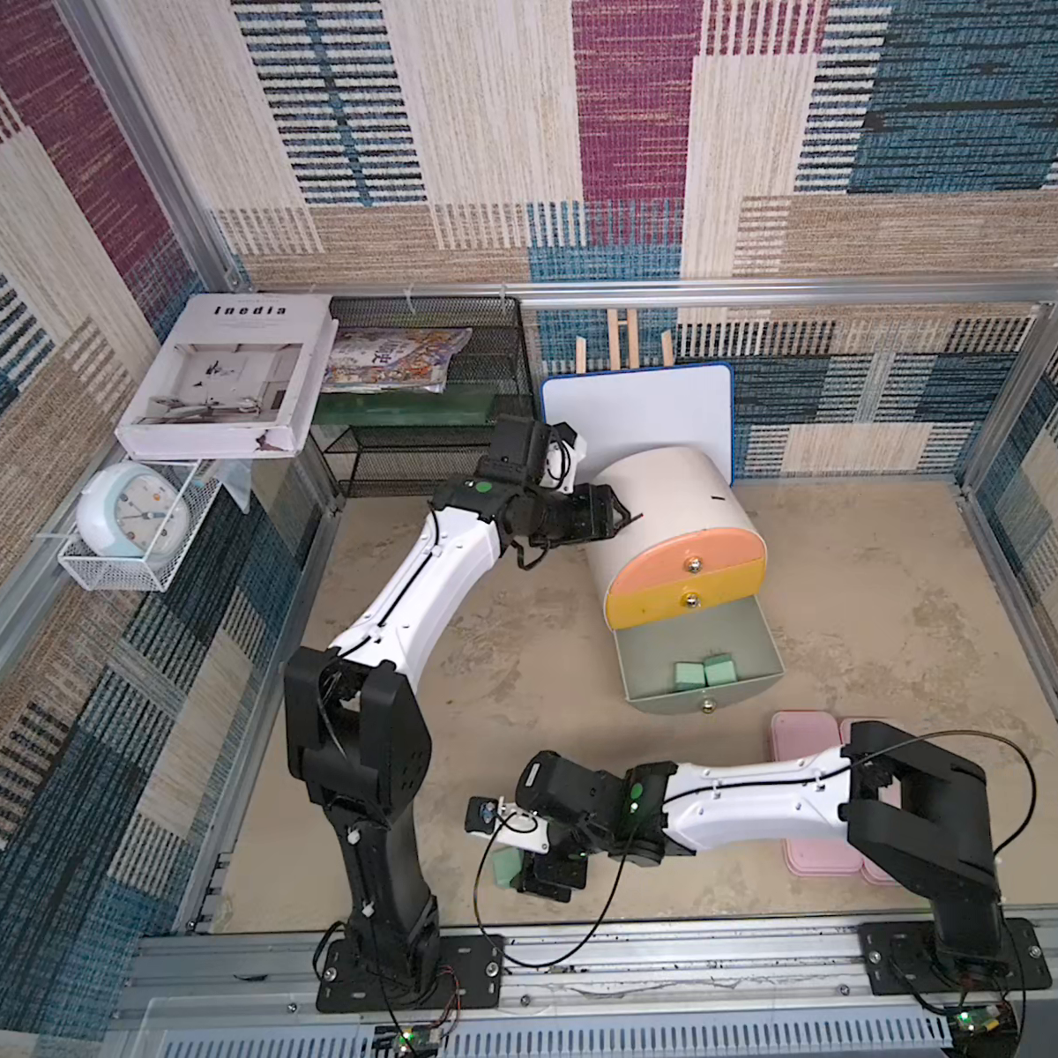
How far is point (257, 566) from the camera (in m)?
1.036
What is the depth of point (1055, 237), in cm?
92.4
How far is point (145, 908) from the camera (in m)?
0.785
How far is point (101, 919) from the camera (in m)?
0.720
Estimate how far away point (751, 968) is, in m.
0.765
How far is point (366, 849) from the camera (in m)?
0.558
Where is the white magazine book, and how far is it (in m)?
(235, 376), 0.764 m
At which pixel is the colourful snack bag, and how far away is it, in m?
(401, 359), 0.855 m
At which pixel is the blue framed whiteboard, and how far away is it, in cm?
(690, 407), 106.9 cm
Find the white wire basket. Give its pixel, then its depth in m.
(137, 520), 0.666 m
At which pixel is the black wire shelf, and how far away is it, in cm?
(417, 391), 82.9 cm
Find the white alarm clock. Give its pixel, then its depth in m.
(125, 509), 0.658 m
